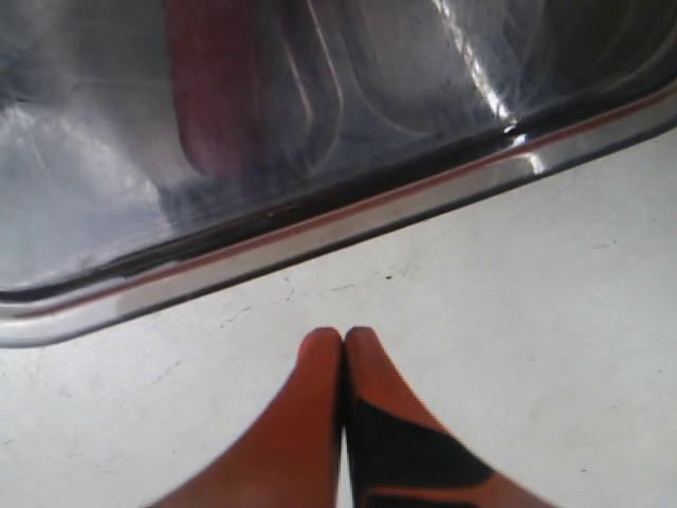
<question>Can you tell how far the point seen at (213, 95) is from the camera? Report lengths in cm. A rough figure will do.</question>
<answer>Estimated at 19 cm.</answer>
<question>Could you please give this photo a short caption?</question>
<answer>Gripper tips near a shiny tray</answer>
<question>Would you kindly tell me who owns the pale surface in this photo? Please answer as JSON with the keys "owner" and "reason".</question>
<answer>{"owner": null, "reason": "The photo doesn't show who owns the surface, so I can't tell."}</answer>
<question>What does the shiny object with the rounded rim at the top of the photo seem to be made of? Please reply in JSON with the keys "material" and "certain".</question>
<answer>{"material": "metal or glossy clear plastic", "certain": false}</answer>
<question>Find the depth of the point seen at (529, 319). Report lengths in cm. A rough figure will do.</question>
<answer>It's about 20 cm away.</answer>
